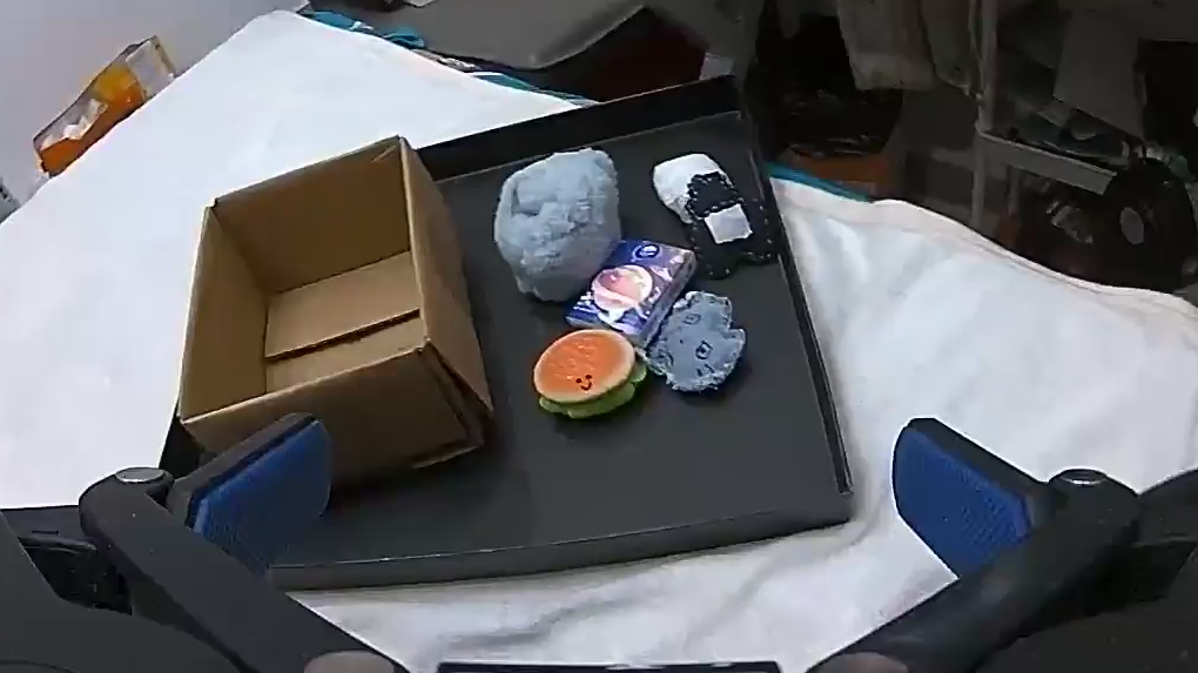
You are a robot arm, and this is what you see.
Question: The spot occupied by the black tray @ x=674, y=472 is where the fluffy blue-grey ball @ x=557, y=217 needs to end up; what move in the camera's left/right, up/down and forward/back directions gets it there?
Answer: right: 6.7 centimetres, then down: 13.6 centimetres, then back: 7.9 centimetres

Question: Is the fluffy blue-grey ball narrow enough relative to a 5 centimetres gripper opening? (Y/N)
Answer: N

